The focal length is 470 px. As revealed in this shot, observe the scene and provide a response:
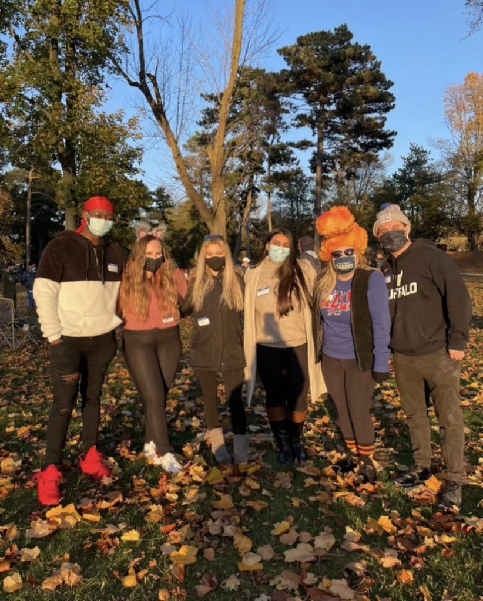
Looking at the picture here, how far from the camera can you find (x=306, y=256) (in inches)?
337

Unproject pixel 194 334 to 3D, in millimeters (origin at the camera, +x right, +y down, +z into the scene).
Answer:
(-423, 306, 4273)

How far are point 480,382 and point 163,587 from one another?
229 inches

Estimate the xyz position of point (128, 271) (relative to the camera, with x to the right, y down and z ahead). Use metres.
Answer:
(-0.98, -0.25, 4.12)

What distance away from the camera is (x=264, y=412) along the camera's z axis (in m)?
6.03

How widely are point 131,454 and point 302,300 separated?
224 centimetres

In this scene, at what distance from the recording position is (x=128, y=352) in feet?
13.7

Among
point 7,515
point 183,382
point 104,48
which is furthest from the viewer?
point 104,48

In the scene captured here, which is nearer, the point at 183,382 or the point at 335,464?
the point at 335,464

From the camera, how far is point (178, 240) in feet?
157

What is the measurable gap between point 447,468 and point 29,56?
1585 centimetres

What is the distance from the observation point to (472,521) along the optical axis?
3.20 metres

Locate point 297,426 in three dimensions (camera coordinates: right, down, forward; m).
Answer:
(0.51, 1.16, 4.33)

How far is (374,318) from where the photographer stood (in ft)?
12.2

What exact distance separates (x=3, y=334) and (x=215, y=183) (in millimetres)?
7000

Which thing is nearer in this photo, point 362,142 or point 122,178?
point 122,178

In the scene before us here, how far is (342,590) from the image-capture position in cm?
258

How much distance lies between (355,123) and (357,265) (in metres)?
30.2

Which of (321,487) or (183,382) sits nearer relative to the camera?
(321,487)

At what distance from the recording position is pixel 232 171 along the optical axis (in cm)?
1639

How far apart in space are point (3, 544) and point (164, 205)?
56773 millimetres

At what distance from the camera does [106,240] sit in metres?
4.34

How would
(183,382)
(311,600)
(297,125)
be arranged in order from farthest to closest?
(297,125) > (183,382) > (311,600)
